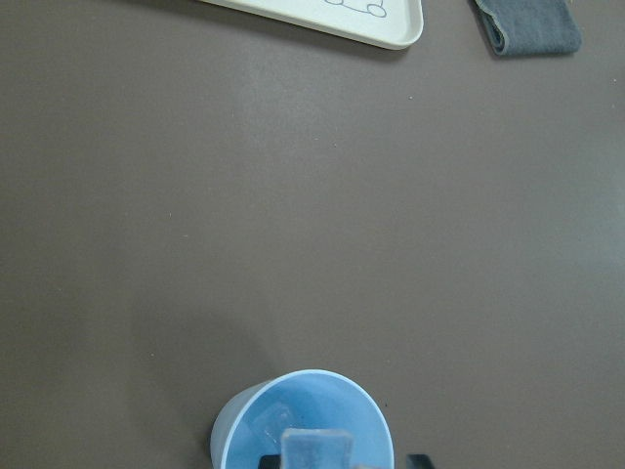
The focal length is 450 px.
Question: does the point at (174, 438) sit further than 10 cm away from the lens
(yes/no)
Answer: yes

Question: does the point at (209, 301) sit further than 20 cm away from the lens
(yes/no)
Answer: yes

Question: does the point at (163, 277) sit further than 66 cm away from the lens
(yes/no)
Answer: no

